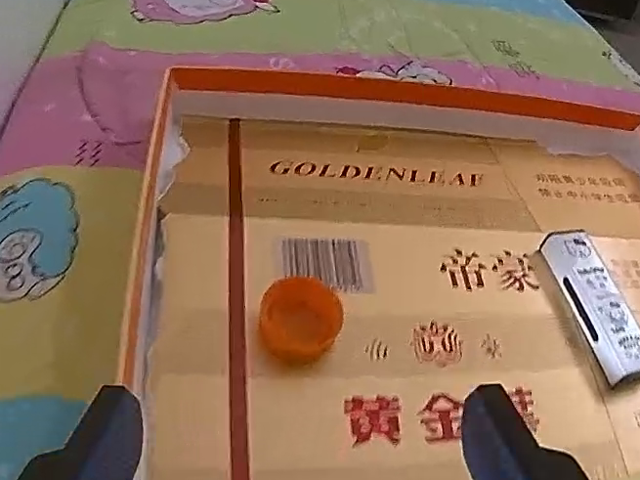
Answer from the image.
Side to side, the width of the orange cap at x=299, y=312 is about 3.0 centimeters.
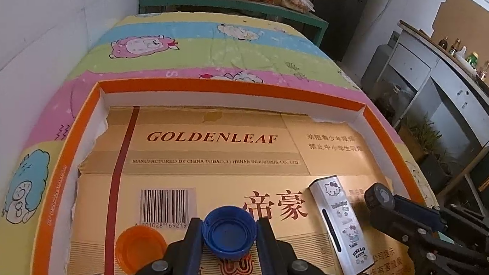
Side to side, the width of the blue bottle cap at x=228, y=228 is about 3.1 centimeters.
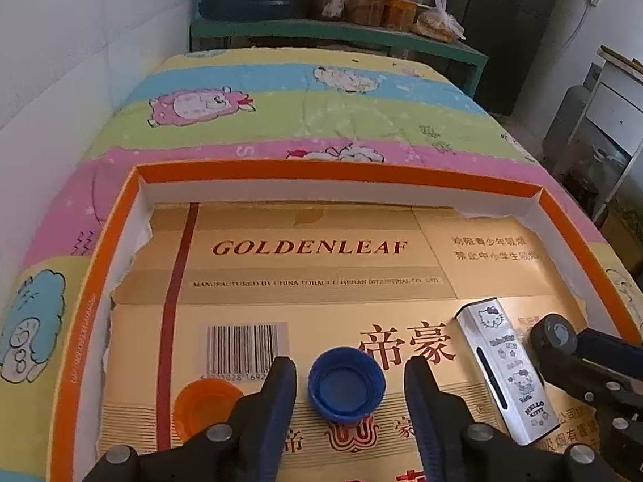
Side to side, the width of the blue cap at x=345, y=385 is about 3.1 centimeters.
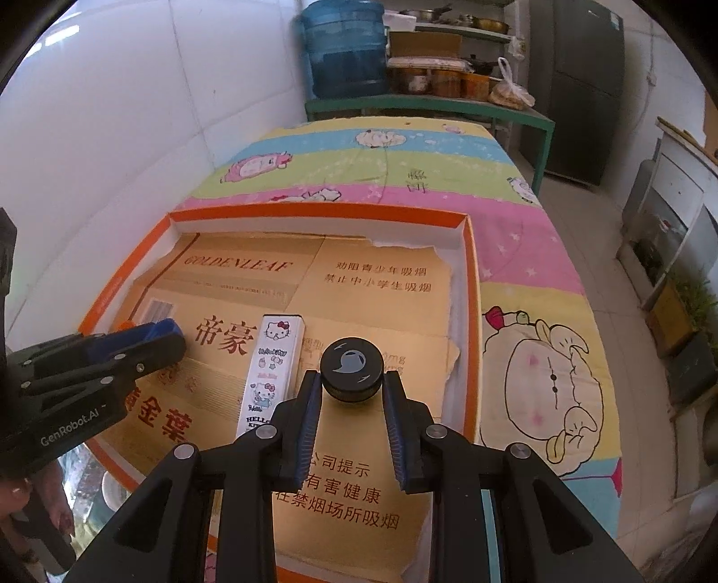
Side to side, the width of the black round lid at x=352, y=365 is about 2.9 centimeters.
